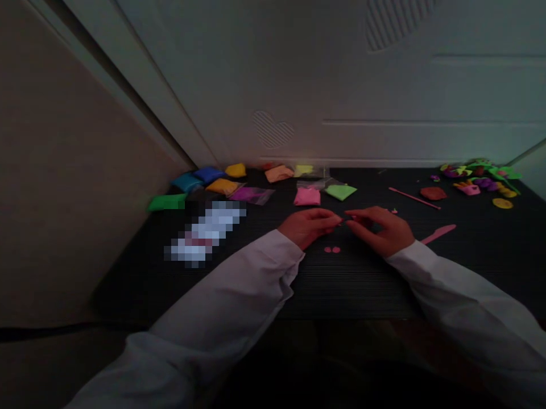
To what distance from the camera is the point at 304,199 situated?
0.35m

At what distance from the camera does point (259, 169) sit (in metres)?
0.43

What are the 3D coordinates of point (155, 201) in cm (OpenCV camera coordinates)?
(-22.1, -0.7, 39.2)

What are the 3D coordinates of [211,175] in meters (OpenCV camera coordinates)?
(-0.129, -0.083, 0.420)

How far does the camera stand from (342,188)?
1.177 feet

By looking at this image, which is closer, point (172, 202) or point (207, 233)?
point (207, 233)

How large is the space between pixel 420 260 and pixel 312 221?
0.474ft

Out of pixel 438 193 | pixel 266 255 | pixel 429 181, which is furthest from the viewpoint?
pixel 429 181

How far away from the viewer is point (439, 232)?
27.0cm

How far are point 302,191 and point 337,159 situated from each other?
15.1 cm

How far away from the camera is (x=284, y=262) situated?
0.786 feet

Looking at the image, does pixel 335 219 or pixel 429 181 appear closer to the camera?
pixel 335 219

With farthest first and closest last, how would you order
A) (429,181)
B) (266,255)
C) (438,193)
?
(429,181), (438,193), (266,255)

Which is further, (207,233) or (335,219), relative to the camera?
(207,233)

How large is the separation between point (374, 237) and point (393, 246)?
2.7cm

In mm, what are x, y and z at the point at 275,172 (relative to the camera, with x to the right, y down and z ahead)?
(8, -96, 409)

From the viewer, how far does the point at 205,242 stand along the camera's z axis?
33.3 cm

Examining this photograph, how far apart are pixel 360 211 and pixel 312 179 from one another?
18.3 centimetres

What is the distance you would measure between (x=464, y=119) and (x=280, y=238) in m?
0.56

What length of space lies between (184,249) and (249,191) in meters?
0.17

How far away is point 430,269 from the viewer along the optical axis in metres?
0.18

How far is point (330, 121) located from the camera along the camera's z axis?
41.3cm

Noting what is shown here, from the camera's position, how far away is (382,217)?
8.65 inches
